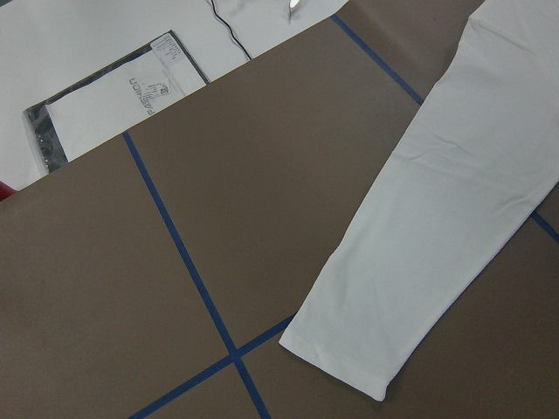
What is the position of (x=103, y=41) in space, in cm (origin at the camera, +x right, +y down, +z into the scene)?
(-39.7, -38.4, 91.2)

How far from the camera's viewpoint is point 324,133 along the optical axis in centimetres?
59.4

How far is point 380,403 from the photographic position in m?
0.44

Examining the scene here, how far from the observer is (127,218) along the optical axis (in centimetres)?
58.6

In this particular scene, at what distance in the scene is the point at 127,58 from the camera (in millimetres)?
877

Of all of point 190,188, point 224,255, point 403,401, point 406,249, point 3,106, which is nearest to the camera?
point 403,401

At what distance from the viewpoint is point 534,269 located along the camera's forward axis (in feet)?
1.55

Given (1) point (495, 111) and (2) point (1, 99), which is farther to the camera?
(2) point (1, 99)

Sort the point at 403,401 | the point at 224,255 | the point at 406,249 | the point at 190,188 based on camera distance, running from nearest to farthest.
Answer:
the point at 403,401, the point at 406,249, the point at 224,255, the point at 190,188

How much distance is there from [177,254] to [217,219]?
71 millimetres

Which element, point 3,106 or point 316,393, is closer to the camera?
point 316,393

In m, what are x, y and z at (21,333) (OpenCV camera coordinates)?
(-0.344, 0.163, 0.538)

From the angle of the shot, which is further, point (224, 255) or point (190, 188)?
point (190, 188)

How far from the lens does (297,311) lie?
49.4 cm

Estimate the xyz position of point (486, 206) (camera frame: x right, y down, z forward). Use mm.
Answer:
(260, -7, 511)

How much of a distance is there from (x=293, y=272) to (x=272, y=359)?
10.6 centimetres

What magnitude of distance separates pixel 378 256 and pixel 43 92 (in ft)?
2.62

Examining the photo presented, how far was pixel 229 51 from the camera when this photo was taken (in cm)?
83.8

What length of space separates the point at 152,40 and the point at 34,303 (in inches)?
23.80

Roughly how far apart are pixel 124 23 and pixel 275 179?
0.63 m

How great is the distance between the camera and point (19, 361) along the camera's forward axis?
1.714ft

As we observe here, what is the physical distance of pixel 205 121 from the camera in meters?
0.64

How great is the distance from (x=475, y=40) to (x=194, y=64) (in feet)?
1.73
